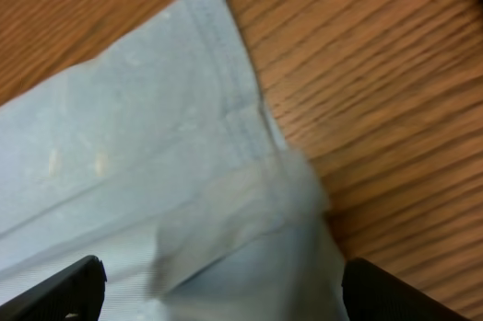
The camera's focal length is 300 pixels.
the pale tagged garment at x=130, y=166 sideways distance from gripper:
Left: 49 mm
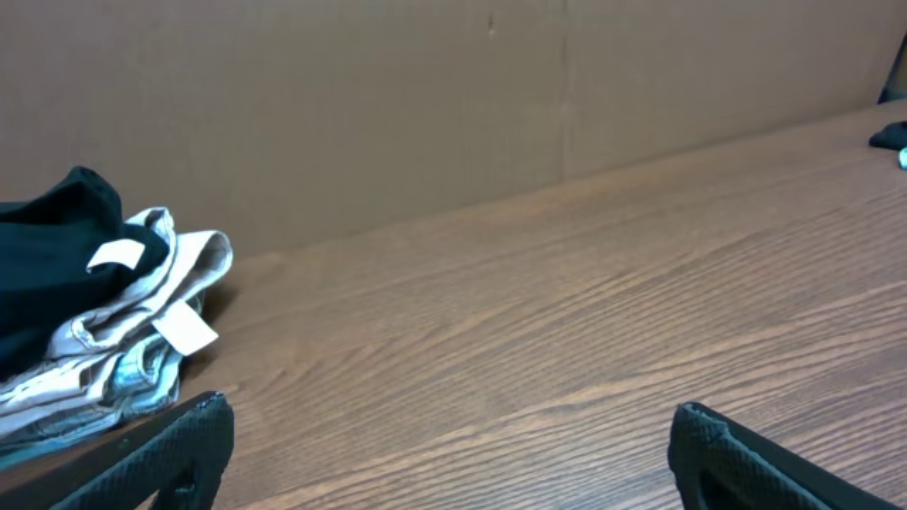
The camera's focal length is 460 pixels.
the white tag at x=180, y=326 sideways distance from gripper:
Left: 237 mm
